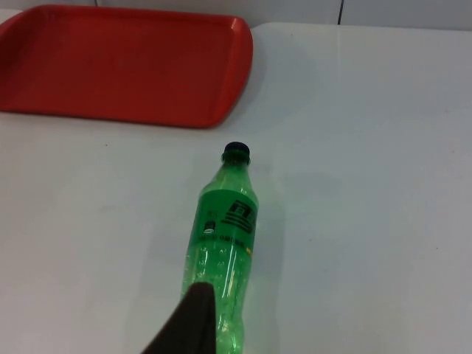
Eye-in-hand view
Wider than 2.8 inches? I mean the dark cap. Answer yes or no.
No.

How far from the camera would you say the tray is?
26 inches.

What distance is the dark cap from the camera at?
19 inches.

